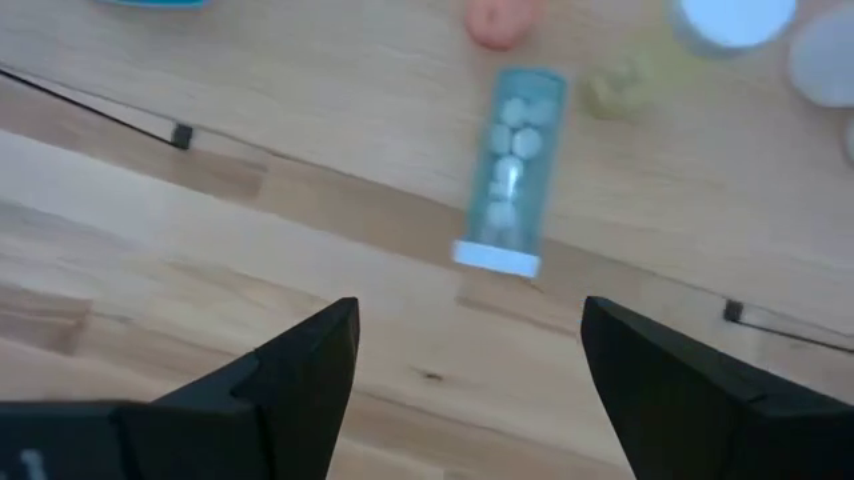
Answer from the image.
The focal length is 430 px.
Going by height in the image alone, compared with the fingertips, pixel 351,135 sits higher.
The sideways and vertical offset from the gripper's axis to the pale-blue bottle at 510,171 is 1.5 centimetres to the right and 2.9 centimetres up.
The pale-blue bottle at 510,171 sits 5.8 centimetres from the gripper's fingertips.
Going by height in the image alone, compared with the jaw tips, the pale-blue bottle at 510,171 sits higher.
